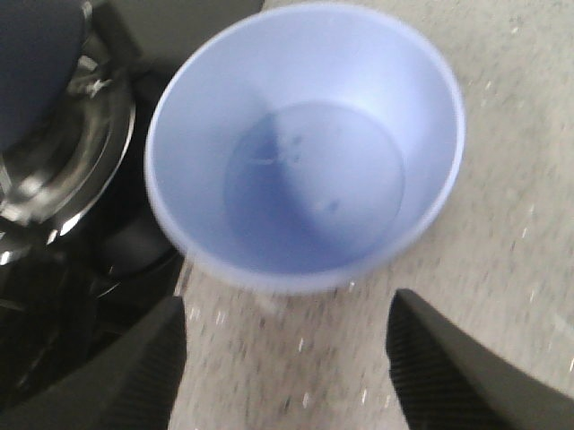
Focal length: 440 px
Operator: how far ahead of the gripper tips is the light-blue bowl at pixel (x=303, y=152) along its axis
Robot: 16.3 cm
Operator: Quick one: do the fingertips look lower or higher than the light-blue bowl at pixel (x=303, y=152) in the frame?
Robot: lower
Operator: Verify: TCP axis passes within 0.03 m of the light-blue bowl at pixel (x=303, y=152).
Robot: yes
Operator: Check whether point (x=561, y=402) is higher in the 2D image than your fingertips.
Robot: no
